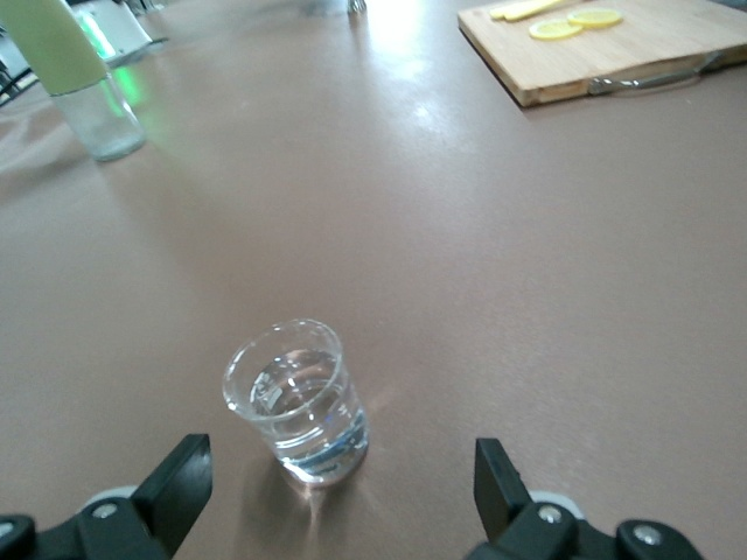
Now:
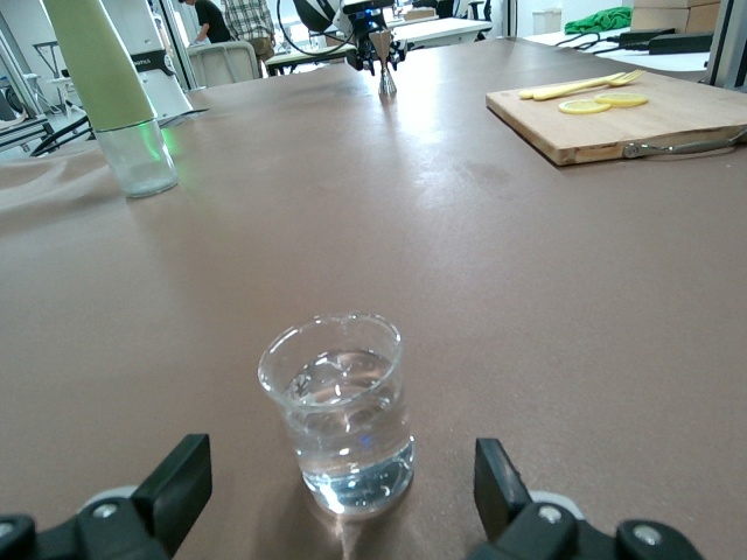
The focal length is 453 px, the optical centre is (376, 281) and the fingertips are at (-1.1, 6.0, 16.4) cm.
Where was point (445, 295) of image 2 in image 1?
[411, 266]
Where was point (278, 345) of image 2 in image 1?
[237, 361]
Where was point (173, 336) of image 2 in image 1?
[158, 320]
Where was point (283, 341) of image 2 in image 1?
[240, 356]
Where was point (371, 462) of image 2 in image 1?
[329, 444]
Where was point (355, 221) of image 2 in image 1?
[323, 182]
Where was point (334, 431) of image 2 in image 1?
[294, 426]
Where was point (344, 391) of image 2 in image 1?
[301, 382]
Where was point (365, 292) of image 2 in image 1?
[336, 264]
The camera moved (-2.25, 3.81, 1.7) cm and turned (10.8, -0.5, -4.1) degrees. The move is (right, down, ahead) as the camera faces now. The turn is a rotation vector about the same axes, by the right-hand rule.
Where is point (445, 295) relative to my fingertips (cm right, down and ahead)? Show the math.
Match in image 1: (411, 266)
Lens distortion: small
With the camera's turn undone = (411, 266) rotated by (-10.8, 0.5, 4.1) degrees = (413, 355)
Shift in y = 355 - 295 = 60 px
Pixels from centre = 355 - 281 = 74 px
Depth = (focal length · move down - pixels from centre · move ahead) / shift = (453 · 3.81 - 74 · 1.7) / 60 = (1725.93 - 125.8) / 60 = 1600.13 / 60 = 26.7 cm
Right of the camera = (x - centre x) · depth / focal length = (445 - 376) · 26.7 / 453 = 4.1 cm
Down from the camera = (y - centre y) · depth / focal length = (295 - 281) · 26.7 / 453 = 0.8 cm
From the fingertips = (right, down, depth) - fingertips = (4.1, 0.8, 26.7) - (-1.1, 6.0, 16.4) = (5.2, -5.2, 10.3) cm
Between the fingers? no
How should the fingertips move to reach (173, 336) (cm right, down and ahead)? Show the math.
Match in image 1: (158, 320)
Lens distortion: small
With the camera's turn undone = (158, 320) rotated by (-10.8, 0.5, 4.1) degrees = (151, 392)
Shift in y = 392 - 336 = 56 px
Pixels from centre = 392 - 281 = 111 px
Depth = (focal length · move down - pixels from centre · move ahead) / shift = (453 · 3.81 - 111 · 1.7) / 56 = (1725.93 - 188.7) / 56 = 1537.23 / 56 = 27.5 cm
Right of the camera = (x - centre x) · depth / focal length = (173 - 376) · 27.5 / 453 = -12.3 cm
Down from the camera = (y - centre y) · depth / focal length = (336 - 281) · 27.5 / 453 = 3.3 cm
From the fingertips = (right, down, depth) - fingertips = (-12.3, 3.3, 27.5) - (-1.1, 6.0, 16.4) = (-11.2, -2.7, 11.1) cm
Between the fingers? no
